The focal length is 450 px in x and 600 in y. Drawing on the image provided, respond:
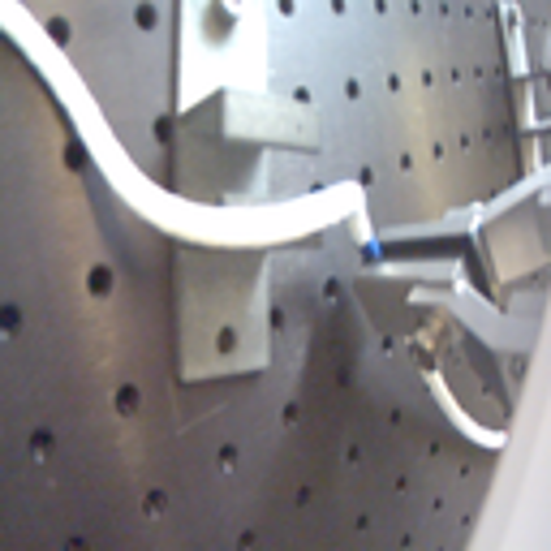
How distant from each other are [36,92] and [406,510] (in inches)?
6.98

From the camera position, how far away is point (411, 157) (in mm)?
171

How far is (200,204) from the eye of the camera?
114 millimetres

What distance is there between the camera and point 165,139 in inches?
4.58

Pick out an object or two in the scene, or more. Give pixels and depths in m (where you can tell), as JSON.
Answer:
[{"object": "grey bracket-like clip", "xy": [221, 294], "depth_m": 0.119}, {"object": "cable", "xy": [221, 221]}]

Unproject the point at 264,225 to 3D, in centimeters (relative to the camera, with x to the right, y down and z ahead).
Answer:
(-0.3, -0.9, 10.0)

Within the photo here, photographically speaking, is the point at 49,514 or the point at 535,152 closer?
the point at 49,514

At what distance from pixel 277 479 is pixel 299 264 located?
0.168ft

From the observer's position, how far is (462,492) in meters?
0.208

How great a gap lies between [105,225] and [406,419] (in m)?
0.129

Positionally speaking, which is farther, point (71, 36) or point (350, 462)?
point (350, 462)

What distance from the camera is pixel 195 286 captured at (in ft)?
0.374

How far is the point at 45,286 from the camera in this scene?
0.095 meters

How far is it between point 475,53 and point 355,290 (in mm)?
136

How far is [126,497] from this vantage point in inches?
4.24

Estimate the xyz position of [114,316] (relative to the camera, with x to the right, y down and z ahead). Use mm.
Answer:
(-40, 7, 105)

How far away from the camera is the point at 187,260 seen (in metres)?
0.112
